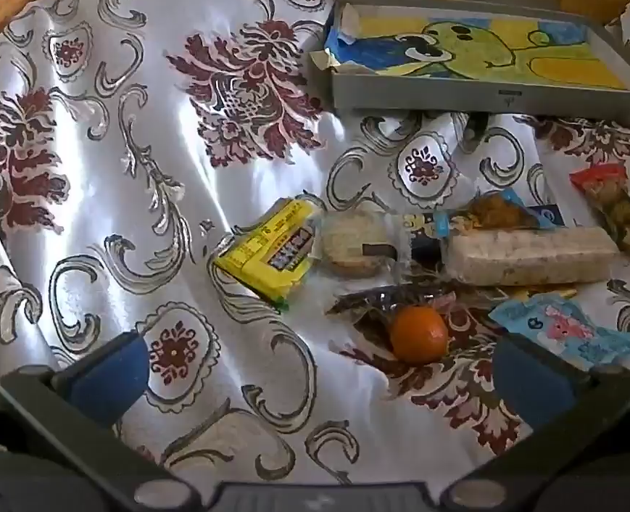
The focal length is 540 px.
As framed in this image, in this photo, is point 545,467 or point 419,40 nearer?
point 545,467

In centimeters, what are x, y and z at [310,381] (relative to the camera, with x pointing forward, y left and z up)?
(30.0, 0.3, -7.1)

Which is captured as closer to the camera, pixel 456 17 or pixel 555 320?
pixel 555 320

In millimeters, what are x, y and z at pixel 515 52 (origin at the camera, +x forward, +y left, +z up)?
(598, -249, 248)

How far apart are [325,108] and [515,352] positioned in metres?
0.42

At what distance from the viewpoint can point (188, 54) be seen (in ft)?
1.57

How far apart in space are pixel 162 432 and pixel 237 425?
0.04 metres

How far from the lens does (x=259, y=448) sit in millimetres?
253

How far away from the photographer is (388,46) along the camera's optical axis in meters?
0.60

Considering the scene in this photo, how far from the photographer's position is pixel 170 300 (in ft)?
1.17

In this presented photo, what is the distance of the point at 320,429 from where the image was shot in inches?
11.17

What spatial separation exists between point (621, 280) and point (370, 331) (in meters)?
0.20

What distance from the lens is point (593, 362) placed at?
275 mm

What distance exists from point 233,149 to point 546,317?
0.29m

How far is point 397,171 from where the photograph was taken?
0.45m

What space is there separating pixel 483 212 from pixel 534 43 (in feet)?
1.22

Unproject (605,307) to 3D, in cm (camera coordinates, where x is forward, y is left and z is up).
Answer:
(33.6, -20.2, -3.9)

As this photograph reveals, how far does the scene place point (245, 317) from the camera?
336 mm

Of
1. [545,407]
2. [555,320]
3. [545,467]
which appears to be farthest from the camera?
[555,320]

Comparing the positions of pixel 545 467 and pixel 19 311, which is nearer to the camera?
pixel 545 467

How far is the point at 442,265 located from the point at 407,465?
0.583ft

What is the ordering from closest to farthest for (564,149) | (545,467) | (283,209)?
(545,467), (283,209), (564,149)

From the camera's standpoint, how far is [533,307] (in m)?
0.33
